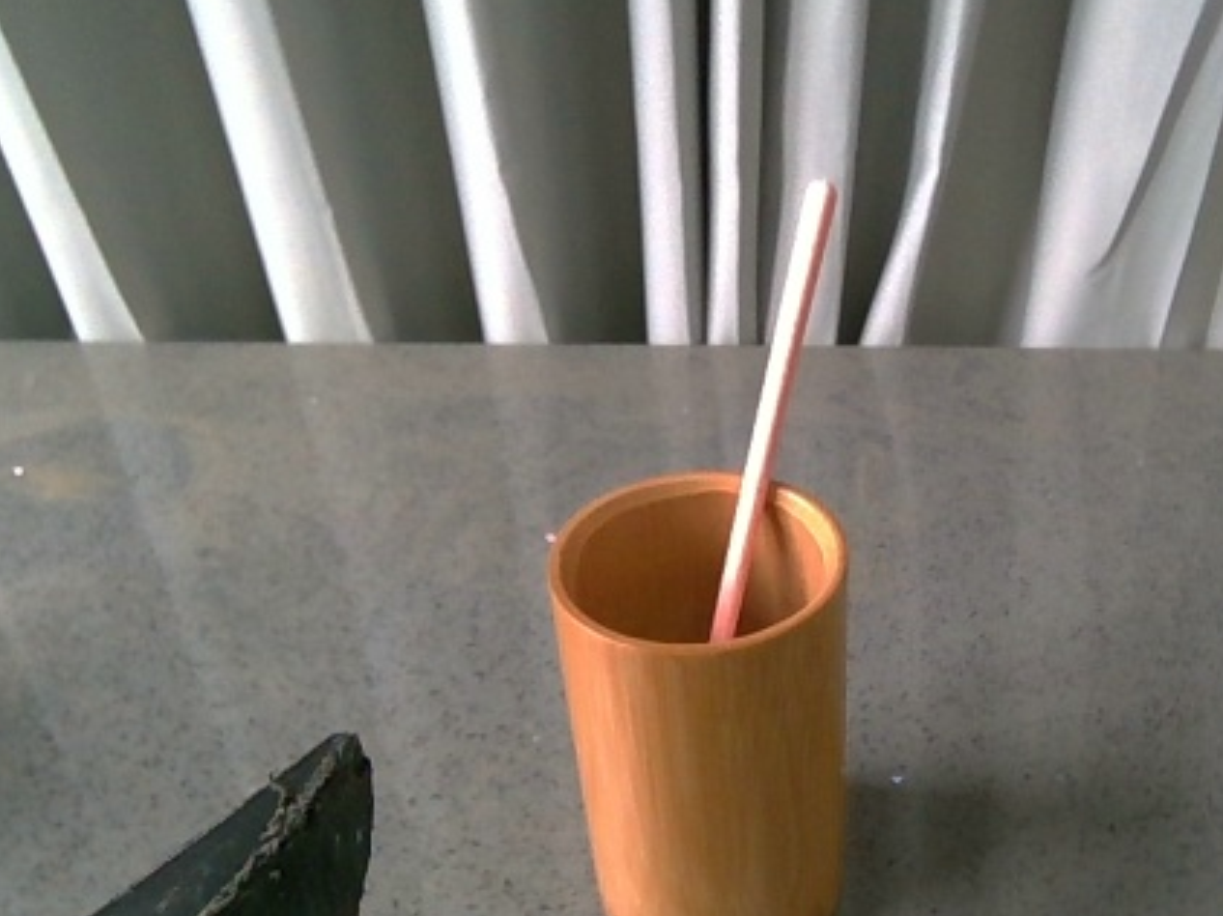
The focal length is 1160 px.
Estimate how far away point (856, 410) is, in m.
0.64
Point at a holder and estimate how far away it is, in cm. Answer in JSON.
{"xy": [705, 726], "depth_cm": 28.9}
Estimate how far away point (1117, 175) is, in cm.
61.9
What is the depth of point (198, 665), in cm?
47.2
